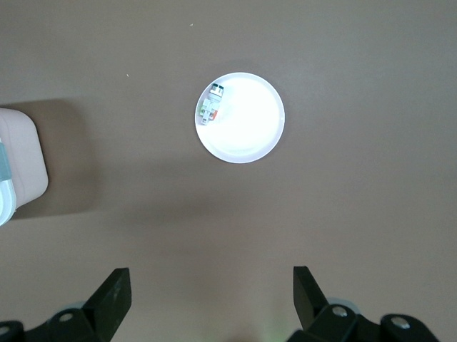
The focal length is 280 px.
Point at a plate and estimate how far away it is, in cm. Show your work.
Position in the image: (245, 131)
Edge pixels: (195, 117), (284, 117)
Size in the image = 284 - 195 = 89 px
Physical size ~ 18.6 cm
Distance from the camera = focal length * physical size / size in the image = 280 * 18.6 / 89 = 58.5 cm
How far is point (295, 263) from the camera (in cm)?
64.5
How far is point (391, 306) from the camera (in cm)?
65.8
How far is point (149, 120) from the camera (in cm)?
59.5
